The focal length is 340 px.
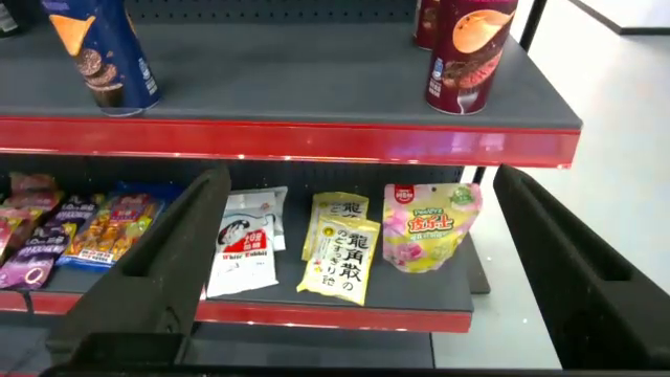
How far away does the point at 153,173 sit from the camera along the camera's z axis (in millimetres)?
848

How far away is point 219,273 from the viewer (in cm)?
69.5

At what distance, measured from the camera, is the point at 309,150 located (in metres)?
0.366

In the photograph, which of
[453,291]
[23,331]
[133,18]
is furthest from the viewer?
[23,331]

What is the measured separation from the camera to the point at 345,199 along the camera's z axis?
0.832 metres

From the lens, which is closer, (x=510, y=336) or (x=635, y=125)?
(x=510, y=336)

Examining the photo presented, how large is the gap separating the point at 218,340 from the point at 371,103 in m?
0.952

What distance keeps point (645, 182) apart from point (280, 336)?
1998 mm

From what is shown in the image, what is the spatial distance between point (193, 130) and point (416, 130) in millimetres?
234

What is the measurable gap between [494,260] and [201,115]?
1377 mm

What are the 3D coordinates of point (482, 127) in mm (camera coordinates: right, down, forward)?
(153, -63, 353)

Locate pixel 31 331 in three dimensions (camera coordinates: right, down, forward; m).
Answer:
(-0.811, 0.385, 0.929)

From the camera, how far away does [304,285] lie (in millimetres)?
681

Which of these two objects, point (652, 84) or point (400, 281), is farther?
point (652, 84)

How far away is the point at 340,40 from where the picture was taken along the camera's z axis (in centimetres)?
52.2

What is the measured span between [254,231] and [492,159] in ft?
1.696

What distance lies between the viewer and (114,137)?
37.9cm

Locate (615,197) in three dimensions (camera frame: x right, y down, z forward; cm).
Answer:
(141.9, 4.5, 172.9)

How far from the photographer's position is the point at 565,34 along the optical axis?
2.897 meters

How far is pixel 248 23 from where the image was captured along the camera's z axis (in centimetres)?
58.0

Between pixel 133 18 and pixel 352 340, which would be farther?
pixel 352 340

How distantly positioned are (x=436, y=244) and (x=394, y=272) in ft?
0.365

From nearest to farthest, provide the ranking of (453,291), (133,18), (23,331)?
(133,18), (453,291), (23,331)
